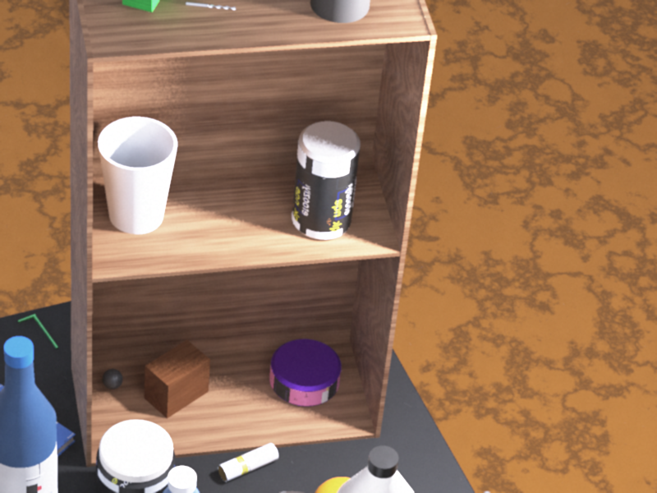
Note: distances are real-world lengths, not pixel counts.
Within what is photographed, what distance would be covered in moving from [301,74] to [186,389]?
436mm

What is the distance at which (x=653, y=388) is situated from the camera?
148.00 inches

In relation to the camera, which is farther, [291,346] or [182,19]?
[291,346]

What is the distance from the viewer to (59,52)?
4.248 m

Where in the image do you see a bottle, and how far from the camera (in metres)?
(25,426), 2.403 metres

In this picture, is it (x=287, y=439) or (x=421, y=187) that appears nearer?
(x=287, y=439)

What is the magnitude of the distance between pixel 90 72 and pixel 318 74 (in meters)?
0.349

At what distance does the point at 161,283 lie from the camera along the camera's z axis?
8.760ft

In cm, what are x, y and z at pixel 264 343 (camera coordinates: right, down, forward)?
(-7.8, 11.9, 278.0)

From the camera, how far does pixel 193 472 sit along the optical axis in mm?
2447

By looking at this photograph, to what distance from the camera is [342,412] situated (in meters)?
2.718

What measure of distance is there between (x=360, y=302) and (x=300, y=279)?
0.078 metres

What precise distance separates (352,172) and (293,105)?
12.8 cm

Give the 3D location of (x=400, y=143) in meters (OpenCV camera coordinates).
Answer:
(0.077, -0.111, 2.441)

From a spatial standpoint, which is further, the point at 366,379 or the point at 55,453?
the point at 366,379

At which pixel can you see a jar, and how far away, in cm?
(134, 458), 251.9 cm

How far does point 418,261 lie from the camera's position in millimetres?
3928

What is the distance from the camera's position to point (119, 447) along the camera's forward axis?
252.9cm

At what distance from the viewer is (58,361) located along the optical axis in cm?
274.9
